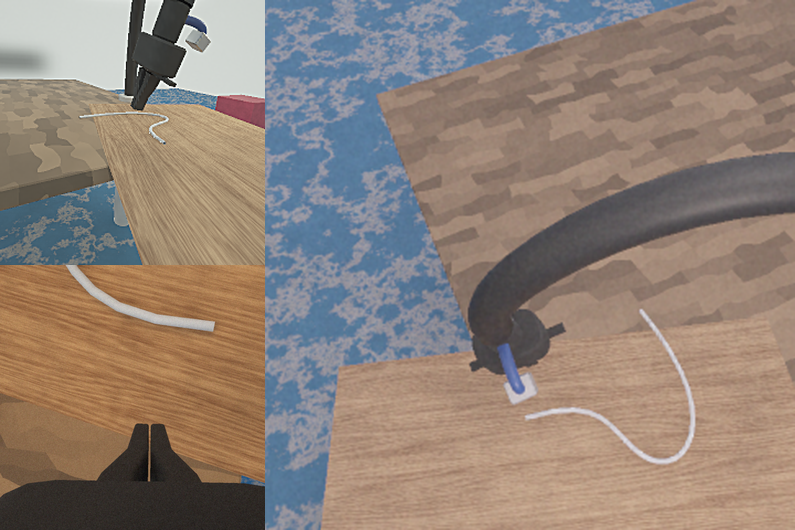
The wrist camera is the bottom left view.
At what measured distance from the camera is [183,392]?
197 millimetres

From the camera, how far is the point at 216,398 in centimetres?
19.0

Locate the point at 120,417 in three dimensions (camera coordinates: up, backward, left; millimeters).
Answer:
(-19, -230, 11)

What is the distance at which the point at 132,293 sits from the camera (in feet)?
0.573

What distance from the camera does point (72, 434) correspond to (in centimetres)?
26.0

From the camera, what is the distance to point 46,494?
0.054 m

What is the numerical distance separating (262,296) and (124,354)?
10.5 centimetres

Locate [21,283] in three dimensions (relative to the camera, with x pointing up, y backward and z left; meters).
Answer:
(0.091, -0.199, 0.088)

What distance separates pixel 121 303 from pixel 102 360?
2.02 inches

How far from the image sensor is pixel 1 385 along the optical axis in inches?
10.20

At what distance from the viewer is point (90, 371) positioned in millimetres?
217

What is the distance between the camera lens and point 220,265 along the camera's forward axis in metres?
0.149

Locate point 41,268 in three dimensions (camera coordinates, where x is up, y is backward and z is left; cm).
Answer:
(9.8, -18.8, 6.9)

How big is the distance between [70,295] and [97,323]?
2.9cm

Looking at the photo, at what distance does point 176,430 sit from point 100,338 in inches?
4.07

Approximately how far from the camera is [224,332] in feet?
0.546

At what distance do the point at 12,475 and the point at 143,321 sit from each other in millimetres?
277

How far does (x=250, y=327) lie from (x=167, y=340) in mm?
58
